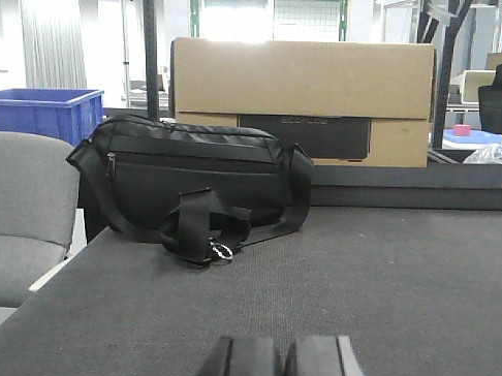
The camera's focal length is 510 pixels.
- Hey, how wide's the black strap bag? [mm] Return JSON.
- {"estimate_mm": 329}
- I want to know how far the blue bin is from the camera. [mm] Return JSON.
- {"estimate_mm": 1441}
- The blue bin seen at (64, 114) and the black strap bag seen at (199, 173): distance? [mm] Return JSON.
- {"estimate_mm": 862}
